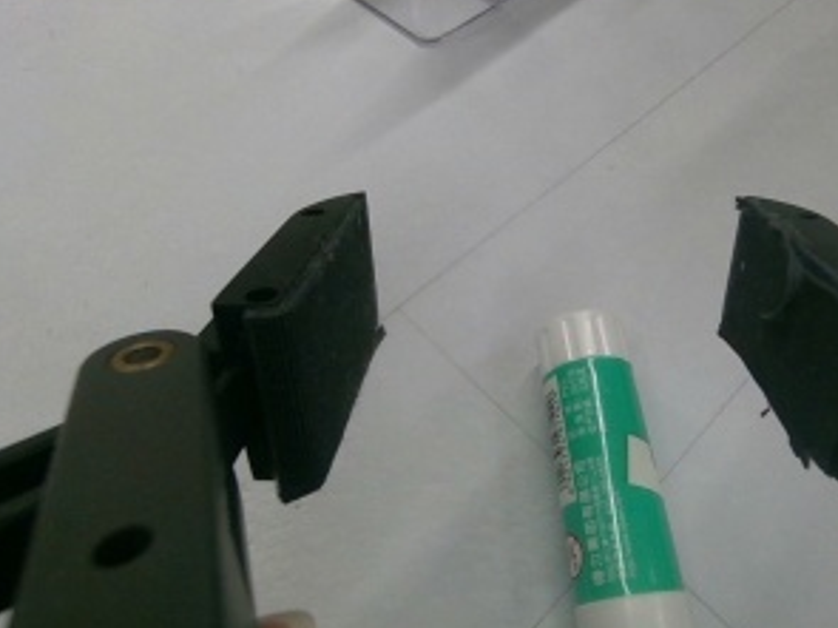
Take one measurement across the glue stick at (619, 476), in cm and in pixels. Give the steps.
Real span ≈ 2.4 cm
Edge pixels: (557, 485), (655, 471)
Apparent span = √((655 - 557)² + (485 - 471)²) = 99 px
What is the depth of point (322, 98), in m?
0.245
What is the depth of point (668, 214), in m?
0.216
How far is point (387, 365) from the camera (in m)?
0.185
